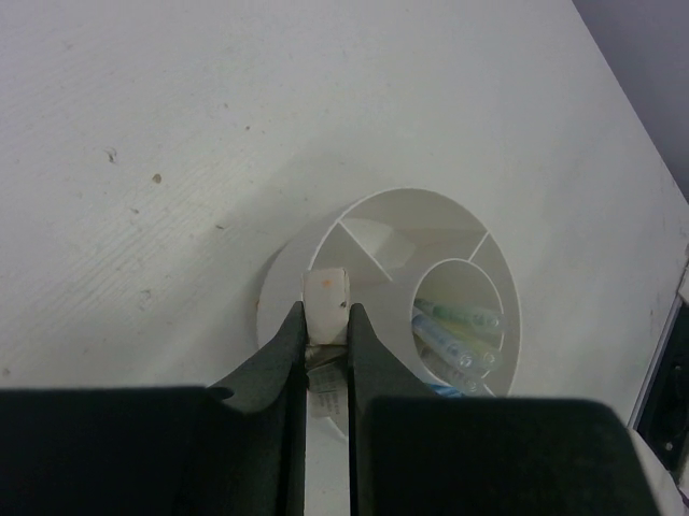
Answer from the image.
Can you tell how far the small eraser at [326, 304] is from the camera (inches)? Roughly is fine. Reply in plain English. The small eraser at [326, 304] has a depth from the camera of 5in.
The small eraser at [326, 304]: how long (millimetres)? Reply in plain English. The object referred to as the small eraser at [326, 304] is roughly 23mm long.
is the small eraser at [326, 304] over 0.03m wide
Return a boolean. false
